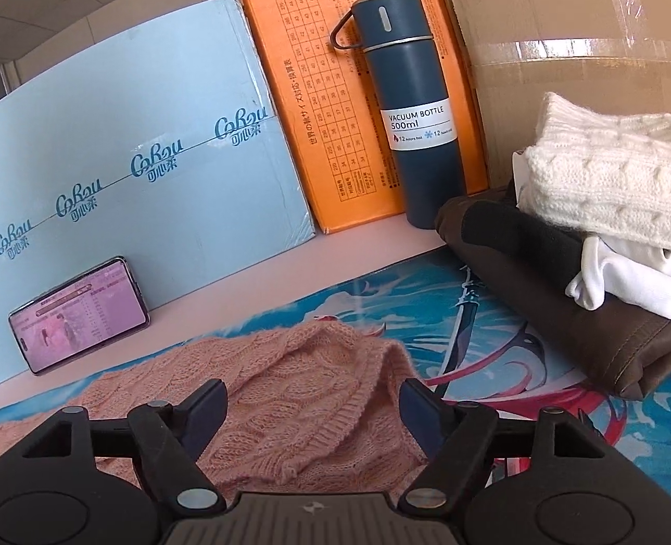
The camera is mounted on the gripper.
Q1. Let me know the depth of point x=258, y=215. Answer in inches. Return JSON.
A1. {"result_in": 15.2}

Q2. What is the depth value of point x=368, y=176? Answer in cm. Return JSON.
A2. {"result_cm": 40.0}

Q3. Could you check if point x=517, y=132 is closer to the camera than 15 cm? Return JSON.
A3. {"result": false}

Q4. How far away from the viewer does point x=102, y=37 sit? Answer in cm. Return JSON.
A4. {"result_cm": 294.0}

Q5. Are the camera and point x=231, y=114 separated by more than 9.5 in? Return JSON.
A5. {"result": true}

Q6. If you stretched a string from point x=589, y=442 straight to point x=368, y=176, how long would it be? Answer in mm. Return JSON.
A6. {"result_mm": 360}

